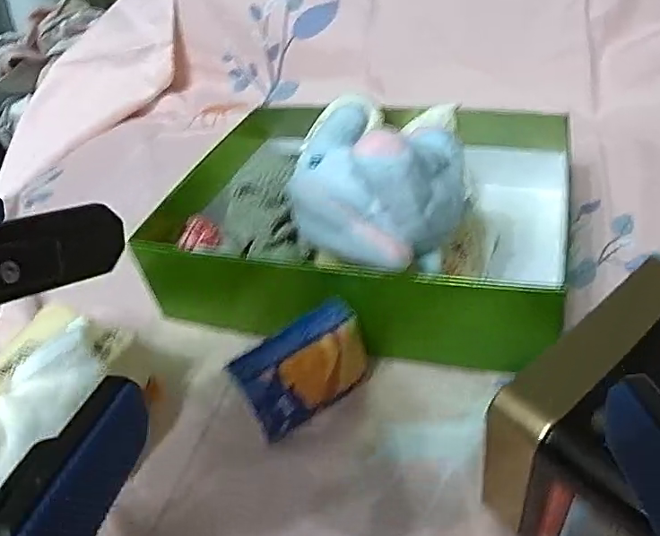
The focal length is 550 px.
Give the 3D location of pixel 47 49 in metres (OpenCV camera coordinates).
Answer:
(-0.449, -0.326, 0.728)

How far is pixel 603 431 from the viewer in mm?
167

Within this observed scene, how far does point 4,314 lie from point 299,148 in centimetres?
30.4

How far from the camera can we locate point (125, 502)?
277 millimetres

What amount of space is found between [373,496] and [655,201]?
327 mm

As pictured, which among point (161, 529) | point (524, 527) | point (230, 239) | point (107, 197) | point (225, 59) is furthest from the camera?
point (225, 59)

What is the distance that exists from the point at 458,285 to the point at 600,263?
15.7 centimetres

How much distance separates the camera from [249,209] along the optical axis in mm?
349

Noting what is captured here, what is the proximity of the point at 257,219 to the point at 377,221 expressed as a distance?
10.2 centimetres

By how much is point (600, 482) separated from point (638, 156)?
393mm

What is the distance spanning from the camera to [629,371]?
18.3cm

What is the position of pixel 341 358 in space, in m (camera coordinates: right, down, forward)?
(0.006, 0.048, 0.294)

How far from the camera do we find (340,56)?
24.38 inches

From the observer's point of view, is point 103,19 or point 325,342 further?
point 103,19

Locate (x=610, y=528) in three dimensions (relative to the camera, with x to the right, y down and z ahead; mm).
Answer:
(92, 91, 155)

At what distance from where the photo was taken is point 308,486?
0.898ft

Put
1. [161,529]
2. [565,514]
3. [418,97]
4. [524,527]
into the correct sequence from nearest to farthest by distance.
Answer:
[565,514], [524,527], [161,529], [418,97]

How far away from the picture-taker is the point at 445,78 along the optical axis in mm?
576

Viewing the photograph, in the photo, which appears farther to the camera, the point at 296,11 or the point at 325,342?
the point at 296,11

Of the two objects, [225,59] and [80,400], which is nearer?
[80,400]

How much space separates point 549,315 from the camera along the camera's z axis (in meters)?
0.263

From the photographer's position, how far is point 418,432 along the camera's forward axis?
0.289 metres

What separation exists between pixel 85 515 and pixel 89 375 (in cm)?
22.6
